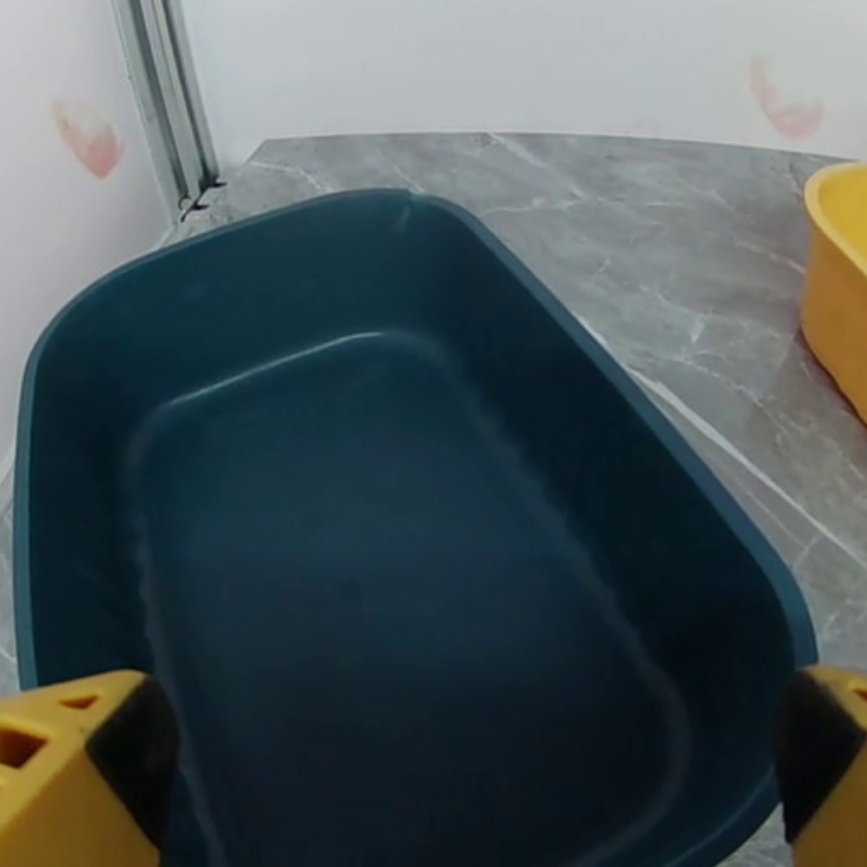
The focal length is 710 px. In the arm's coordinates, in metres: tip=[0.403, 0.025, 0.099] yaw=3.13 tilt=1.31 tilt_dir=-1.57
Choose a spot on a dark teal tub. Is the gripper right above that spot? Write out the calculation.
Dark teal tub: at (75, 331)
Spot straight below the gripper: (505, 827)
Error right in the image ≈ -0.148 m
Error up in the image ≈ 0.140 m
Image right, in the arm's axes = (cos(yaw), sin(yaw)) = (cos(3.13), sin(3.13)) = (-1.000, 0.012)
Image up, in the arm's axes = (-sin(yaw), cos(yaw)) = (-0.012, -1.000)
Move = error right × image right + error up × image up = -0.148 × (-1.000, 0.012) + 0.140 × (-0.012, -1.000) = (0.146, -0.142) m
Target = tip + move = (0.403, 0.025) + (0.146, -0.142) = (0.549, -0.117) m
Length of the move = √(0.146² + (-0.142)²) = 0.204 m
Lined up (within 0.02 m)? 0.204 ≥ 0.02, so no
